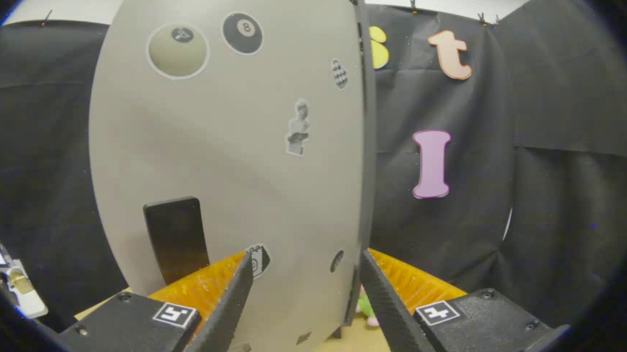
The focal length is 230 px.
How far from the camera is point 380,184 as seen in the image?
984 millimetres

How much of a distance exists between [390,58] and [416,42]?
0.18 m

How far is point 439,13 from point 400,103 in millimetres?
674

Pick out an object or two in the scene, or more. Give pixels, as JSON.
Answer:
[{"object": "grey shoe cabinet door", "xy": [235, 160]}]

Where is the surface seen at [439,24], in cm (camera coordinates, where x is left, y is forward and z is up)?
(-64.5, 77.4, 84.3)

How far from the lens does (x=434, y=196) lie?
3.054 feet

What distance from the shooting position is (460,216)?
0.92 metres

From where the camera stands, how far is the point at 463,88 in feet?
2.69

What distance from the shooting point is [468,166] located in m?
0.88

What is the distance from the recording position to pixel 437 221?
0.95m

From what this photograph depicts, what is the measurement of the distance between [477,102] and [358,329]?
1129 mm

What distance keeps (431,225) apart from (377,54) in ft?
3.03

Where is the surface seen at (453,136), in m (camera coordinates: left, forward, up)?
(-0.617, 0.875, 0.189)

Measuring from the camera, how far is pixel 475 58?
769 millimetres

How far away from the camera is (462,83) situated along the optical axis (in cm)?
81.8
